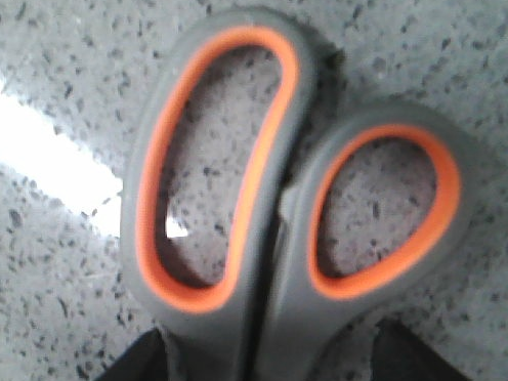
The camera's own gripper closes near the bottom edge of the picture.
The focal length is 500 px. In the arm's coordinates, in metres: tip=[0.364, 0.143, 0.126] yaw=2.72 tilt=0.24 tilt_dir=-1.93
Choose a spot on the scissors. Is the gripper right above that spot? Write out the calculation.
Scissors: at (248, 353)
Going straight down, the gripper lands at: (277, 359)
Gap right in the picture ≈ -0.006 m
Gap up in the picture ≈ 0.002 m
Picture right, in the arm's axes = (cos(yaw), sin(yaw)) = (cos(2.72), sin(2.72)) = (-0.912, 0.409)
Picture up, in the arm's axes = (-sin(yaw), cos(yaw)) = (-0.409, -0.912)
Move = gap right · picture right + gap up · picture up = -0.006 · (-0.912, 0.409) + 0.002 · (-0.409, -0.912) = (0.005, -0.004) m
New position = tip + move = (0.364, 0.143) + (0.005, -0.004) = (0.369, 0.139) m
Length of the move = √(0.005² + (-0.004)²) = 0.006 m
Lined up (within 0.02 m)? 0.006 < 0.02, so yes
